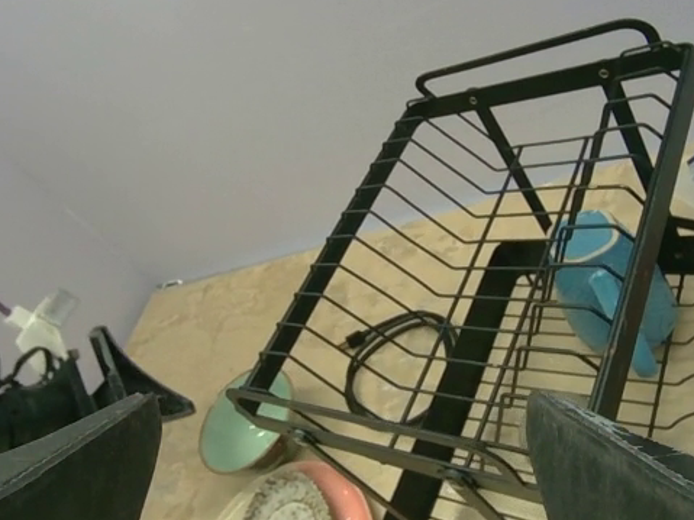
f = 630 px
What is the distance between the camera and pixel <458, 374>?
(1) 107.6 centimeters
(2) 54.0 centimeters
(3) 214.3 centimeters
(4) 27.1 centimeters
2

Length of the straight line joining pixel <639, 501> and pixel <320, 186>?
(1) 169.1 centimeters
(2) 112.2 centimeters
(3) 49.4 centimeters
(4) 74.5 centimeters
4

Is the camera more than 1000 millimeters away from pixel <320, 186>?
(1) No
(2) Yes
1

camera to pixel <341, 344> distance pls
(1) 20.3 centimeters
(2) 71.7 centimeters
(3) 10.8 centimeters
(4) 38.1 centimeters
2

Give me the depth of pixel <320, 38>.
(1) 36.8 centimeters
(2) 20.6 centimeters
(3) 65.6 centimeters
3

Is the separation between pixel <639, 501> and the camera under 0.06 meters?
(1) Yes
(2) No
2

